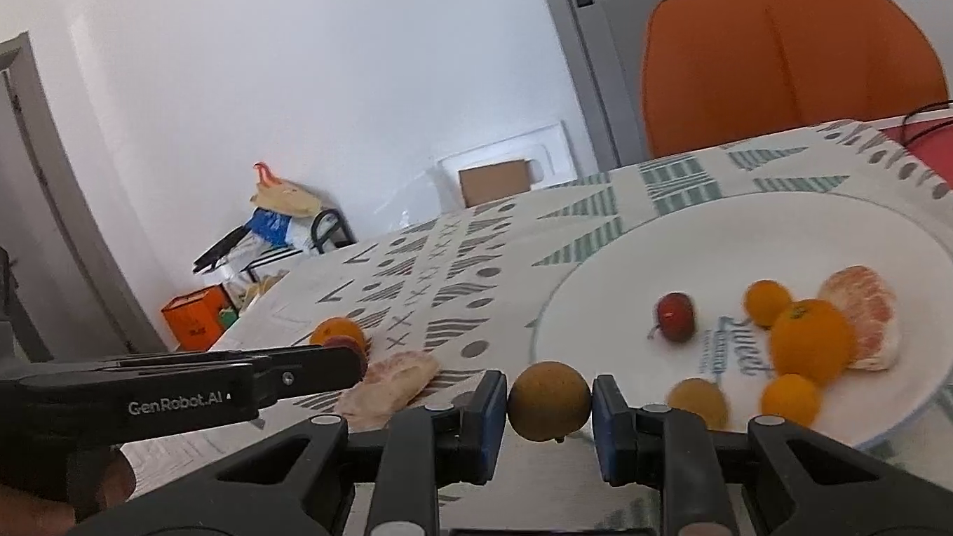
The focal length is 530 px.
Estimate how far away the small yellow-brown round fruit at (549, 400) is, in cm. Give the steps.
Actual span ≈ 2.0 cm
Edges: (549, 361), (549, 440)
Span in pixels = 440 - 361 = 79 px
Depth = focal length * actual span / span in pixels = 530 * 2.0 / 79 = 13.4 cm
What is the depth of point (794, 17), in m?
0.671
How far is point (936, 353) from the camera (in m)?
0.159
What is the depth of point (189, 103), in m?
1.747
